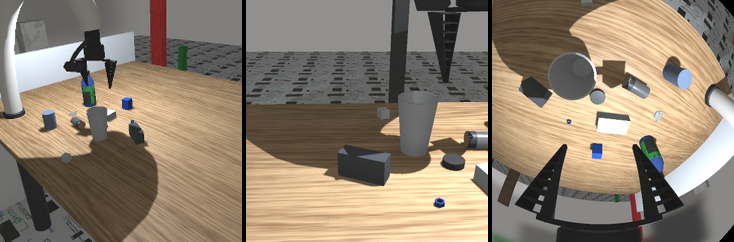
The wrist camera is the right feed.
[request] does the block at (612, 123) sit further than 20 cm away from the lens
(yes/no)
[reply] yes
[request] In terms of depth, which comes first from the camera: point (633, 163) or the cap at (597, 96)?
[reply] Pretty sure it's the cap at (597, 96).
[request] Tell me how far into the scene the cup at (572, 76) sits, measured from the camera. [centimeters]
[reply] The camera is 20.1 cm from the cup at (572, 76).
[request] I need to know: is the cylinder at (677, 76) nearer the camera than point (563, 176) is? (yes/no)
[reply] yes
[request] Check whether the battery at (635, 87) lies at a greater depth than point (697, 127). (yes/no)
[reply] no
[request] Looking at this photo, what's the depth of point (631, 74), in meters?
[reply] 0.237 m from the camera.
